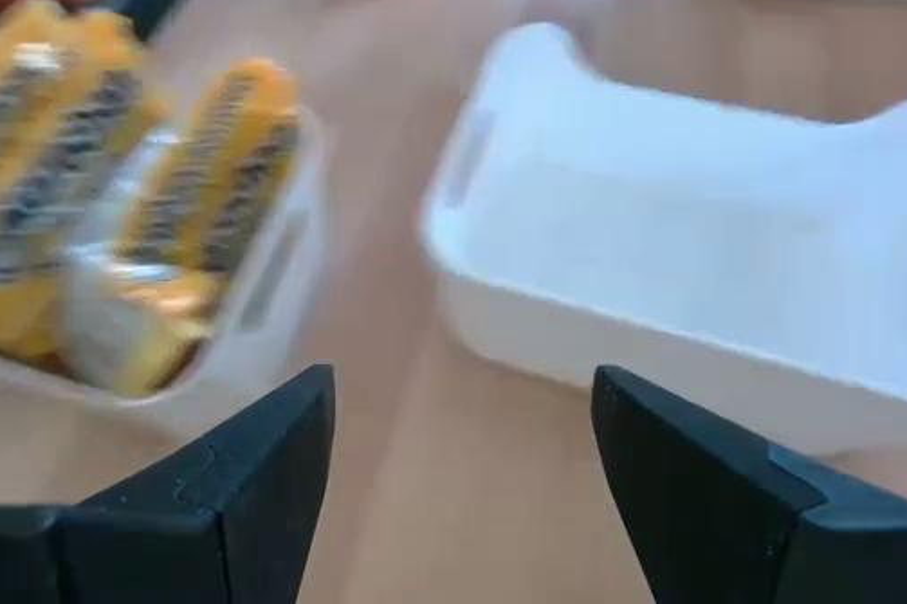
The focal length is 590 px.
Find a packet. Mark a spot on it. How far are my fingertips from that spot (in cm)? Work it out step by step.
Where the fingertips would meet: at (461, 387), depth ≈ 11.0 cm
Packet: at (139, 325), depth ≈ 17.6 cm
Ahead = object depth − fingertip depth = 17.6 − 11.0 = 6.6 cm
Right of the fingertips ≈ -9.1 cm
Down from the fingertips ≈ -0.7 cm
Total distance = √(ahead² + right² + down²) = √(6.6² + (-9.1)² + (-0.7)²) = 11.3 cm
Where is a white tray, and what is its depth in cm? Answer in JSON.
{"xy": [700, 242], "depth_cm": 28.9}
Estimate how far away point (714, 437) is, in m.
0.075
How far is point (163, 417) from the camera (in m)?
0.212
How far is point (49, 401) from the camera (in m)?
0.268
